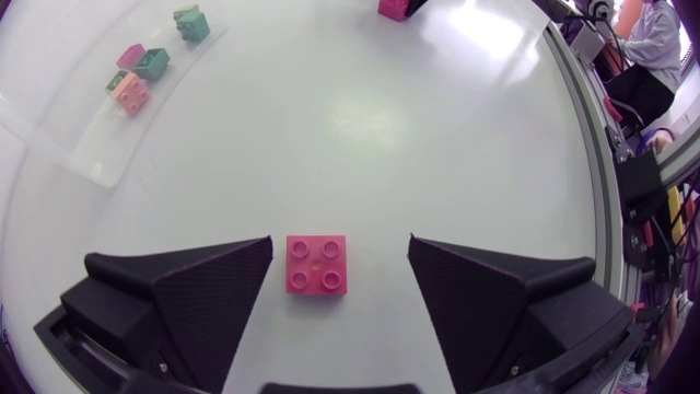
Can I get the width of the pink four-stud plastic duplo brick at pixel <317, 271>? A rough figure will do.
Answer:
Something like 0.03 m.
